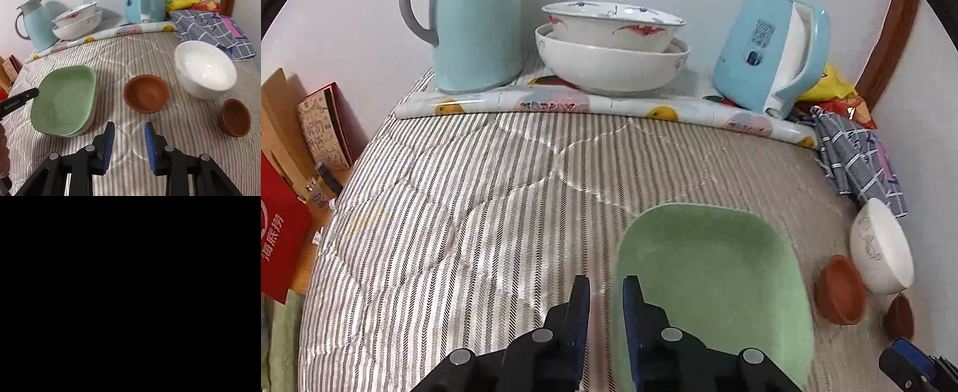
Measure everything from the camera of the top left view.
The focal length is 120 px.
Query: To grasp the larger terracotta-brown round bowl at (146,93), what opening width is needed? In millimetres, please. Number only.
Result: 72
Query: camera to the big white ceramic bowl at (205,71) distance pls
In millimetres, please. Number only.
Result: 209
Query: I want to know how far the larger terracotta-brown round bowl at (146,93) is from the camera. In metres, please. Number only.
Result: 0.212
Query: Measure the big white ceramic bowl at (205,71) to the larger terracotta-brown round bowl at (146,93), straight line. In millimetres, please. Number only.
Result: 131
